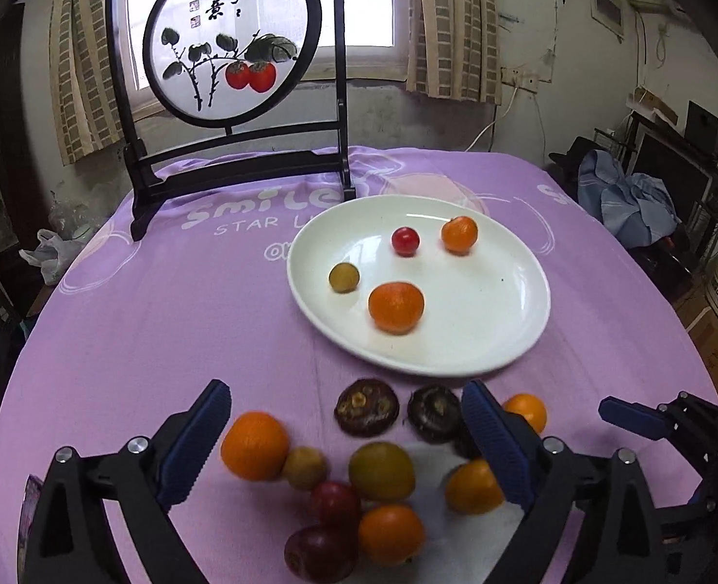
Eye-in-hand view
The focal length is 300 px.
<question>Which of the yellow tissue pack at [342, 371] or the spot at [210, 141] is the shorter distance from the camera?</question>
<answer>I don't see the yellow tissue pack anywhere in the frame.</answer>
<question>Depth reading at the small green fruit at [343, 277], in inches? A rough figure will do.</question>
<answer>10 in.</answer>
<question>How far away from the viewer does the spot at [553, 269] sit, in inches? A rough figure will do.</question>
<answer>12 in.</answer>
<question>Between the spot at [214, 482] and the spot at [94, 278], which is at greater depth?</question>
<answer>The spot at [94, 278].</answer>
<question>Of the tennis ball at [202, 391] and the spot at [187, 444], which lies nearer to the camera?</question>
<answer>I can't see the tennis ball here.</answer>
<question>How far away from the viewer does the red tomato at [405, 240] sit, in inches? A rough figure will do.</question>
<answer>12 in.</answer>
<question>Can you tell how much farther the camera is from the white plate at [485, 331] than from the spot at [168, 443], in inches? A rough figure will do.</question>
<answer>7 in.</answer>
